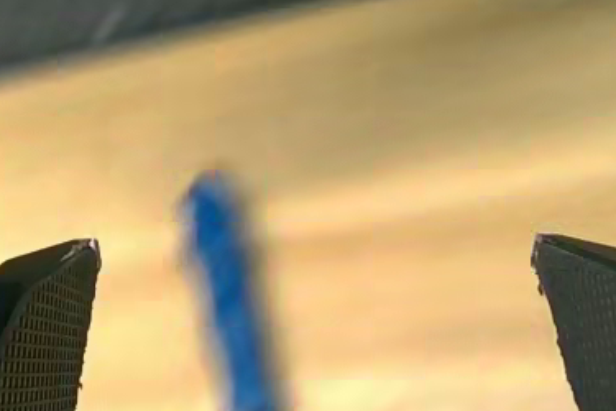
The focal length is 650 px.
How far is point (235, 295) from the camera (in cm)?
22.3
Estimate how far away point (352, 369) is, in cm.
21.0
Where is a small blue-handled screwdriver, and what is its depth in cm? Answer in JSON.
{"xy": [219, 245], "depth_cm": 23.2}
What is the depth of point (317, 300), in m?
0.225
